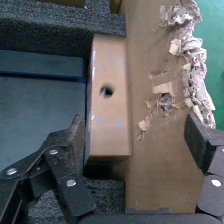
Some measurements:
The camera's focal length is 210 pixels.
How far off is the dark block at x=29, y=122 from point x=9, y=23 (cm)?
~16.2 centimeters
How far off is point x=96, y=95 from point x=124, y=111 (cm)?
~4.8 centimeters
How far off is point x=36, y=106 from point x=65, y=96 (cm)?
~5.5 centimeters
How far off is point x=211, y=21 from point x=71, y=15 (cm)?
~139.3 centimeters
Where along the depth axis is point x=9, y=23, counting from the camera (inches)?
~12.7 inches
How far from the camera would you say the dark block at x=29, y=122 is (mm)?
~379 millimeters
